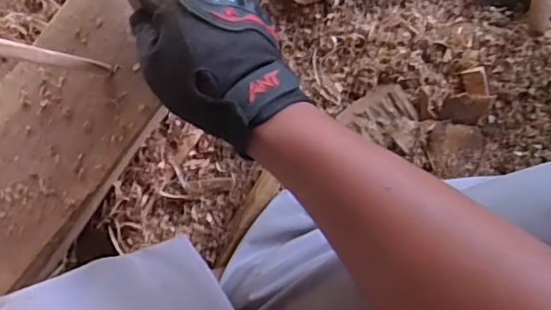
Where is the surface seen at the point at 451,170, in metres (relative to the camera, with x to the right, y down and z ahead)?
(0.167, 0.014, 0.517)

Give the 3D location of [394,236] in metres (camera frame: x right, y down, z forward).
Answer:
(0.064, 0.043, 0.296)

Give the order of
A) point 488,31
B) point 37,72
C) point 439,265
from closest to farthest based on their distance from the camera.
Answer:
point 439,265, point 37,72, point 488,31

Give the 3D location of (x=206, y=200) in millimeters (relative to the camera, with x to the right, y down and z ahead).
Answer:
(-64, 41, 518)

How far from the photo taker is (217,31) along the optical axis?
0.346 meters

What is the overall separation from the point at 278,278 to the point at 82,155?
0.194 meters

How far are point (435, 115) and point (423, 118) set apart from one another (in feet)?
0.038

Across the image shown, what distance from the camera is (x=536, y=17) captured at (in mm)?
500

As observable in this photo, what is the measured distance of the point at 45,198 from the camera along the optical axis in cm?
46.5

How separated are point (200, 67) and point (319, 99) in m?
0.196

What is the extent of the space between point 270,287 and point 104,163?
17.3 cm

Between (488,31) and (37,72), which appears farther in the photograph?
(488,31)

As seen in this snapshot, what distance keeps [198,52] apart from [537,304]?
9.18 inches

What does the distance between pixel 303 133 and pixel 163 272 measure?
0.184 meters

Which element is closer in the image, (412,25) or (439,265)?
(439,265)

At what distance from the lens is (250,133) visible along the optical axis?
13.28 inches

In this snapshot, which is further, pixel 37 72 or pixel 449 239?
pixel 37 72

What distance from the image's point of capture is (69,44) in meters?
0.465

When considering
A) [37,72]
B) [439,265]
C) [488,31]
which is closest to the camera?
[439,265]

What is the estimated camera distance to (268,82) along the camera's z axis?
13.35 inches

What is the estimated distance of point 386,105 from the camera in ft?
1.664

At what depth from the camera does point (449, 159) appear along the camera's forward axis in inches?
20.34

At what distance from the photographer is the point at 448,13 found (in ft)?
1.708
